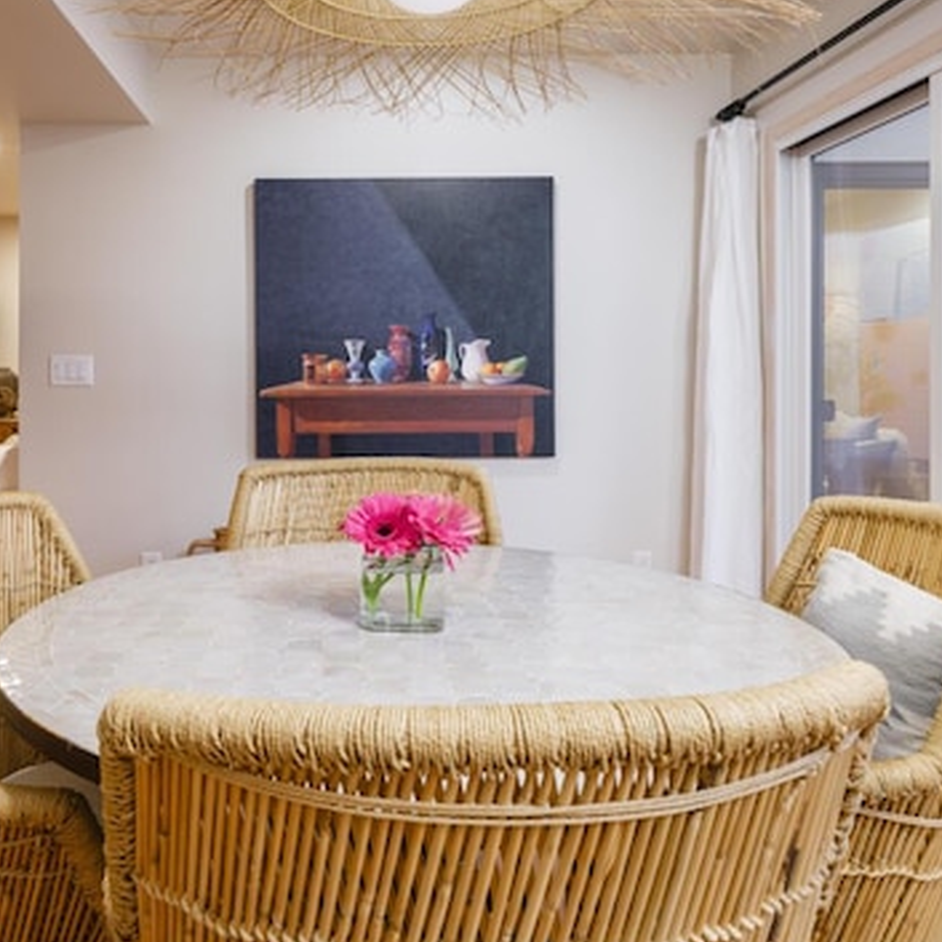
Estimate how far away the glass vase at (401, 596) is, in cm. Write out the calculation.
Opposite edges: (358, 596), (446, 596)
True span: about 12.4 cm
Span in the image = 446 - 358 = 88 px
Focal length: about 970 px
Depth = focal length * true span / span in the image = 970 * 12.4 / 88 = 136.7 cm
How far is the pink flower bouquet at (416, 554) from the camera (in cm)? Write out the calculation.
Opposite edges: (342, 530), (481, 530)
True span: about 19.6 cm
Span in the image = 481 - 342 = 139 px
Depth = focal length * true span / span in the image = 970 * 19.6 / 139 = 136.8 cm
